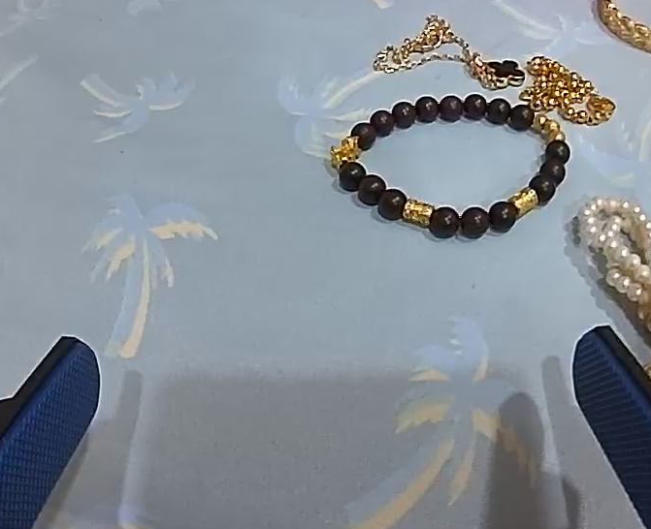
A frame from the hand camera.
Please report the distance between the lens and pixel (580, 483).
(A) 5.9 centimeters
(B) 11.9 centimeters
(B)
Estimate the true distance between pixel (213, 27) and pixel (273, 238).
(A) 8.2 centimeters
(B) 18.5 centimeters
(C) 5.4 centimeters
(D) 12.3 centimeters
(D)
Distance of pixel (274, 2) from the lens?
(A) 24.8 centimeters
(B) 13.7 centimeters
(A)
Give me the depth of pixel (282, 271).
(A) 16.3 centimeters
(B) 11.6 centimeters
(A)
Who's closer to the camera, pixel (273, 238) or pixel (234, 144)?
(A) pixel (273, 238)
(B) pixel (234, 144)
(A)
How much distance separates the camera from pixel (350, 121)?
(A) 10.1 centimeters
(B) 19.5 centimeters
(C) 5.2 centimeters
(B)
How far into the scene is pixel (213, 27), counting from the camera?
(A) 24.1 centimeters
(B) 44.4 centimeters
(C) 13.1 centimeters
(D) 7.1 centimeters
(A)
